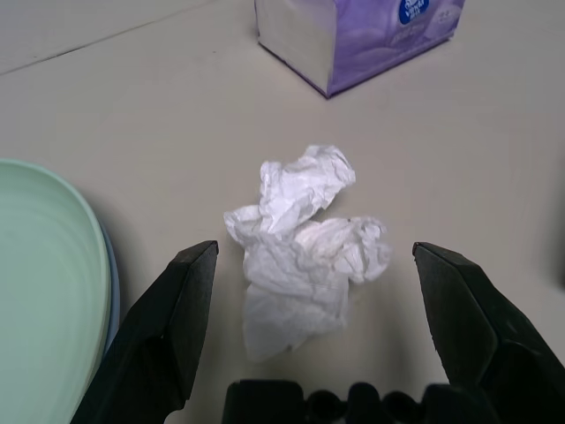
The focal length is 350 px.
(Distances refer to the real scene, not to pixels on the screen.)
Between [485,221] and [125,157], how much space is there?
0.695ft

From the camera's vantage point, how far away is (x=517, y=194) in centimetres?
18.2

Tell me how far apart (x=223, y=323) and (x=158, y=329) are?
0.278 feet

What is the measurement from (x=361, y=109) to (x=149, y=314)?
194 mm

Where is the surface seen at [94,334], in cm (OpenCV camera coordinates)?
(-7.5, 4.7, 13.6)

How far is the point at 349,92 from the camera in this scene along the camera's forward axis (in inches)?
9.39

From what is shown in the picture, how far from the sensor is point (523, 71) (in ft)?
0.781

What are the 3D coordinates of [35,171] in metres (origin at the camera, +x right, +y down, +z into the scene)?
(-0.124, -0.022, 0.171)

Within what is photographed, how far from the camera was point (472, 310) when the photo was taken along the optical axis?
0.269ft

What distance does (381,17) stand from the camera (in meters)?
0.205

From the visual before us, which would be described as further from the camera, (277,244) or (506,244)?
(506,244)

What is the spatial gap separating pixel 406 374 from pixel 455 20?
0.244 m

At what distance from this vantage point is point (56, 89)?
0.269 meters

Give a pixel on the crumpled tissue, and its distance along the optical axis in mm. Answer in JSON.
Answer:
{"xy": [305, 243], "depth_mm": 137}

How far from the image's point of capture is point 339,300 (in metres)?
0.129

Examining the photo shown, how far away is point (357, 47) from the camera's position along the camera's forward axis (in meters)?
0.209

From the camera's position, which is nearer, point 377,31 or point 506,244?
point 506,244

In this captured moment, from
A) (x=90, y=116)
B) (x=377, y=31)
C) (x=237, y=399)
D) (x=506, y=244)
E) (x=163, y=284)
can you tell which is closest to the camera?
(x=237, y=399)
